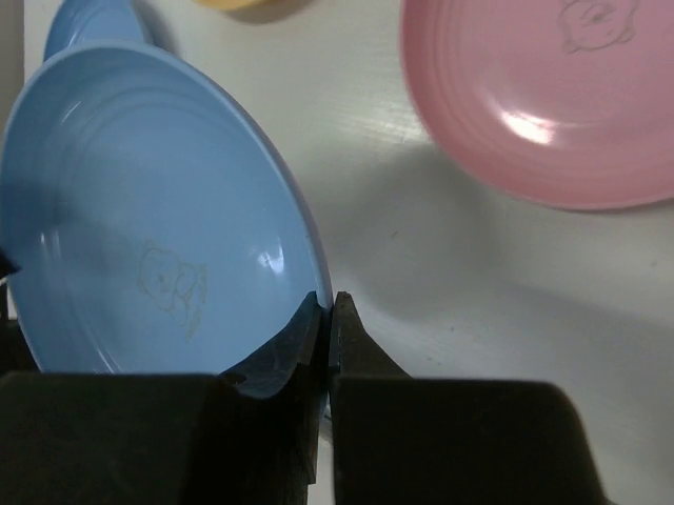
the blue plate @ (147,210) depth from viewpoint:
190 mm
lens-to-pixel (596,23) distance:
211 mm
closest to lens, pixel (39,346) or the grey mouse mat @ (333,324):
no grey mouse mat in this image
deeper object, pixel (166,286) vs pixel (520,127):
pixel (520,127)
